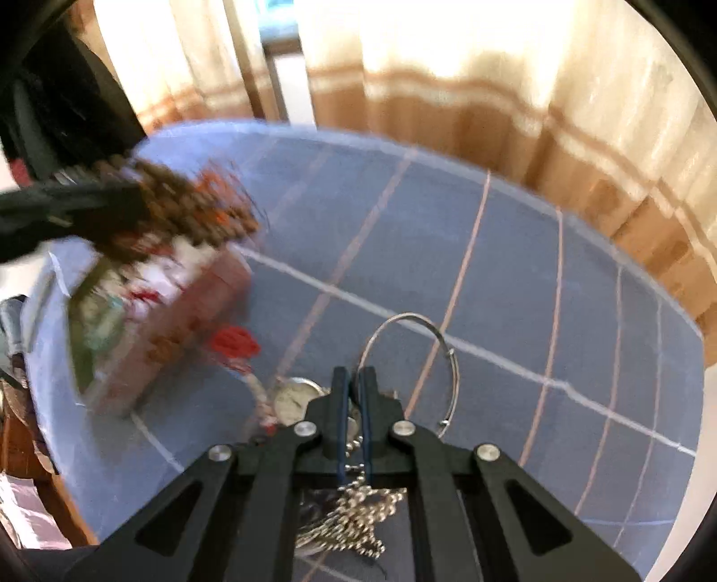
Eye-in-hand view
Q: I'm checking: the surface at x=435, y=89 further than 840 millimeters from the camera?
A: No
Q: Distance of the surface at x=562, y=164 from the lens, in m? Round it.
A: The camera is 0.39 meters from the surface at x=562, y=164.
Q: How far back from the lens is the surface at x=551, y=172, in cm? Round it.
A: Looks like 43 centimeters.
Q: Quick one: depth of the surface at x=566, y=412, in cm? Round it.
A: Its depth is about 15 centimeters.
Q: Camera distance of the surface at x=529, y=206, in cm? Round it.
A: The depth is 23 centimeters.
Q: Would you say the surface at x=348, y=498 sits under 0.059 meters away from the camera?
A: No
